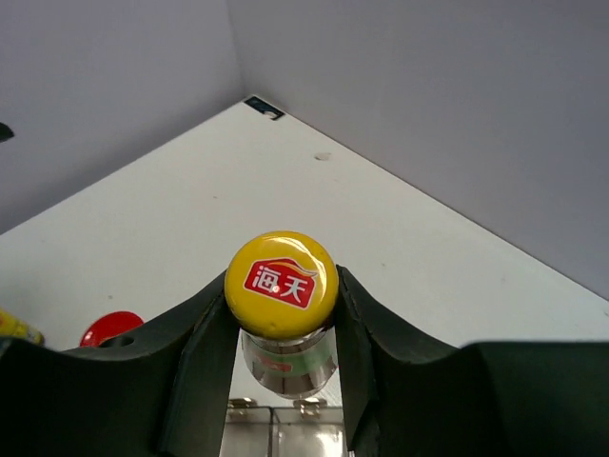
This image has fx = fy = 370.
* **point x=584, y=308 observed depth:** 509 mm.
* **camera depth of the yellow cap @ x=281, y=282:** 107 mm.
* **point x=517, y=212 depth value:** 545 mm.
